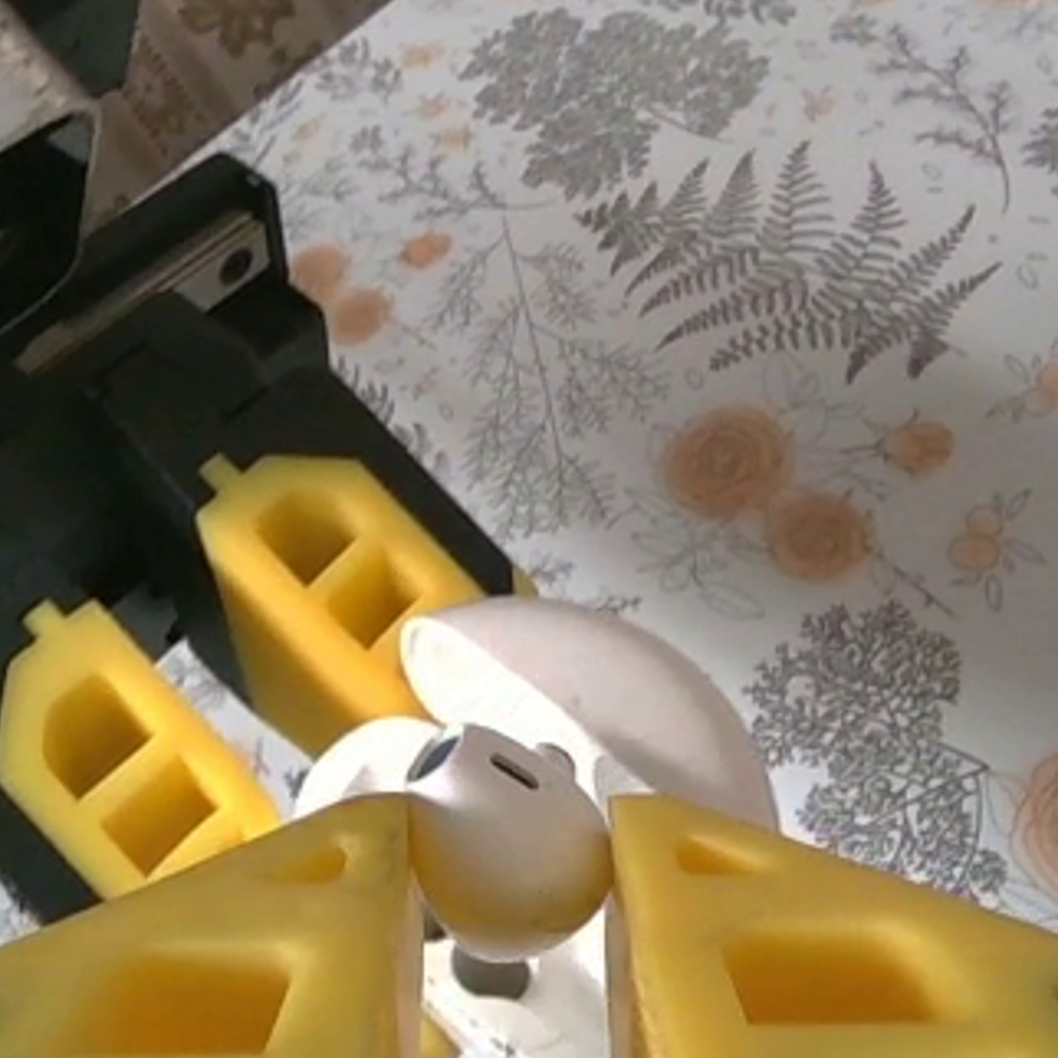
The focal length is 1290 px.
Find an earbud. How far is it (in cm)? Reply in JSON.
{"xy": [504, 846], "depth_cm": 8.6}
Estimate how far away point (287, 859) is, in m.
0.081
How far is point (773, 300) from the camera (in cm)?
42.8
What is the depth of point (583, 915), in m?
0.088
